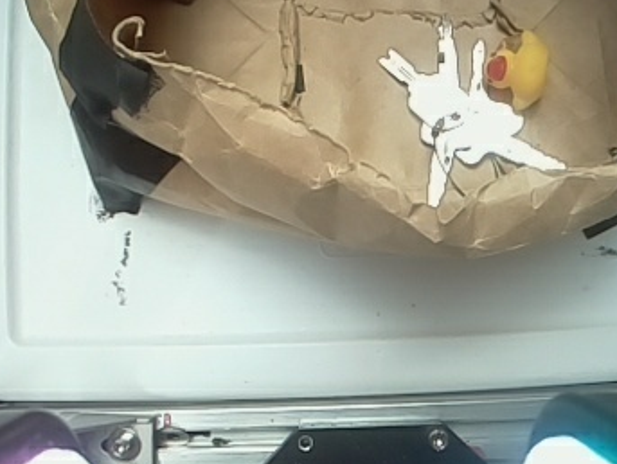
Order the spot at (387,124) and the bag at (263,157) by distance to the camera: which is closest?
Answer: bag at (263,157)
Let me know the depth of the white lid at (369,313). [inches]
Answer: 11.4
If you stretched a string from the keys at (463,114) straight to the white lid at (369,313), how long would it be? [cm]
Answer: 10.9
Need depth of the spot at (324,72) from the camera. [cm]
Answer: 29.8
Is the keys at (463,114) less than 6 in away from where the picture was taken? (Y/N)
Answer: N
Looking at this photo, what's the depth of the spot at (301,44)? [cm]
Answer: 29.9
